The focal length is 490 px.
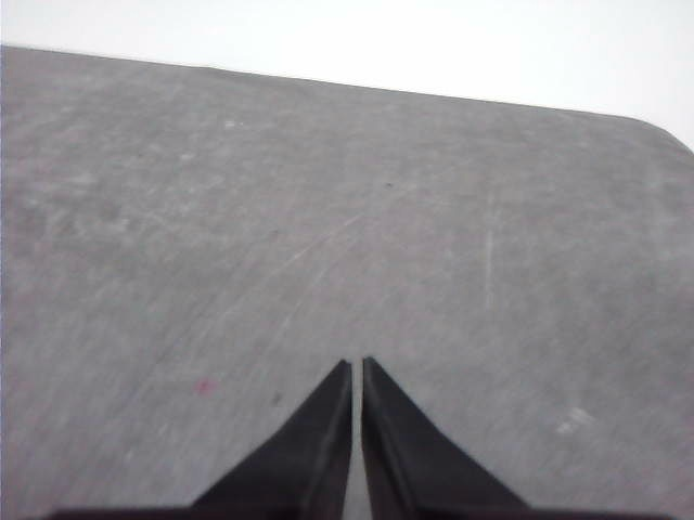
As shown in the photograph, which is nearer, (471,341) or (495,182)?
(471,341)

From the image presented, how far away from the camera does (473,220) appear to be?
0.409 metres

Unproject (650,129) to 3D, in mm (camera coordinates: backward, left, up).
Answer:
(-658, -392, 173)

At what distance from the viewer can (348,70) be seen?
0.670 meters

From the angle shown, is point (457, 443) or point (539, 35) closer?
point (457, 443)

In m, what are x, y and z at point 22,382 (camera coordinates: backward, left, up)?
(-0.235, 0.160, -0.060)

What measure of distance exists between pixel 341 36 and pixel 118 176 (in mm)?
372

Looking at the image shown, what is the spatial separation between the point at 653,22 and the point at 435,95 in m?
0.279

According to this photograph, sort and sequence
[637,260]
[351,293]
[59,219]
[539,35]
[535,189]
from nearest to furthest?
1. [351,293]
2. [59,219]
3. [637,260]
4. [535,189]
5. [539,35]

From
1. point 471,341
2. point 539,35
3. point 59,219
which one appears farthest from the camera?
point 539,35

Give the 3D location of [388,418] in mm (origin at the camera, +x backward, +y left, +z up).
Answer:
(-92, -6, -30)

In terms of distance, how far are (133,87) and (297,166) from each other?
0.270m

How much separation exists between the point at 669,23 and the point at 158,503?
2.427 ft

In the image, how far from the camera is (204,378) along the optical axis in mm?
249

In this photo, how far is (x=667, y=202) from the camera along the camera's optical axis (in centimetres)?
47.6

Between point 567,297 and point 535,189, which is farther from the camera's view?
point 535,189

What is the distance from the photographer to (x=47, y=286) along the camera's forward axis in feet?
0.959

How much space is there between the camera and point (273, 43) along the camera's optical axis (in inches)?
25.79

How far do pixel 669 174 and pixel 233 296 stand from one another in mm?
487

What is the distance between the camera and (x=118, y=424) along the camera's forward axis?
0.223 metres

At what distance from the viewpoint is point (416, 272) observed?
13.40 inches

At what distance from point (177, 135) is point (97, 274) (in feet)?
0.732

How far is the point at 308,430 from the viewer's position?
0.087 metres
